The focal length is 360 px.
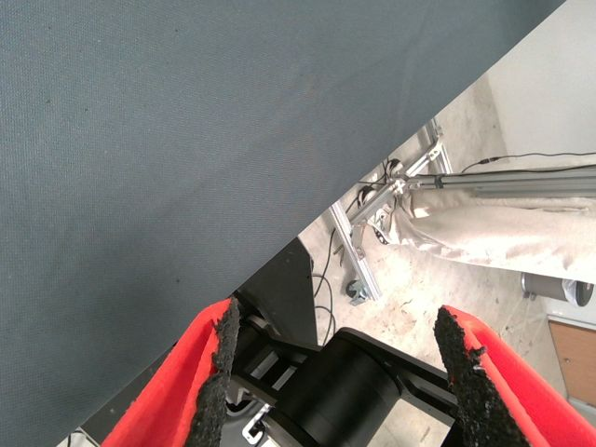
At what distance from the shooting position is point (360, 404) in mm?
464

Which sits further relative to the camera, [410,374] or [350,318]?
[350,318]

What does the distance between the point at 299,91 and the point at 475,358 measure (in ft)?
0.638

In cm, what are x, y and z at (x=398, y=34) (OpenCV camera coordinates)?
(7.3, -15.0, 28.1)

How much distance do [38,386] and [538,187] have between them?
51.95 inches

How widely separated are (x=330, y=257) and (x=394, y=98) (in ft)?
3.951

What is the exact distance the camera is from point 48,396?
15.8cm

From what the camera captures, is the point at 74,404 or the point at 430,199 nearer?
the point at 74,404

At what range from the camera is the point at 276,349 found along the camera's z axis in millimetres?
757

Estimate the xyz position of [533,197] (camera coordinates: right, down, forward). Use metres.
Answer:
(0.759, -0.097, 1.191)

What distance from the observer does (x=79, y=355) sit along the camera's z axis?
0.538ft

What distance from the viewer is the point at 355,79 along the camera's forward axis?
25.7 centimetres

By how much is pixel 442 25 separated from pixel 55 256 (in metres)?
0.337

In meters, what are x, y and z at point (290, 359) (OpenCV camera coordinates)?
(-0.028, 0.266, 0.724)

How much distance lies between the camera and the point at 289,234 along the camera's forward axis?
0.232 meters

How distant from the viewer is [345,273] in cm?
151.8

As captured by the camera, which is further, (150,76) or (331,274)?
(331,274)

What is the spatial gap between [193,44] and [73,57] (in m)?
0.057

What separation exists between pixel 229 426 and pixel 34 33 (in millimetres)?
917

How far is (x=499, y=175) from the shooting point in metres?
1.235

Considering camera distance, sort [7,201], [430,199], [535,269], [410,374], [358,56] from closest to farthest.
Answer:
[7,201] < [358,56] < [410,374] < [535,269] < [430,199]

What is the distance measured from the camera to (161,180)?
18.2 cm

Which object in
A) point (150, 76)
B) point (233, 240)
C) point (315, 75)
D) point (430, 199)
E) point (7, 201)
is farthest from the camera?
point (430, 199)
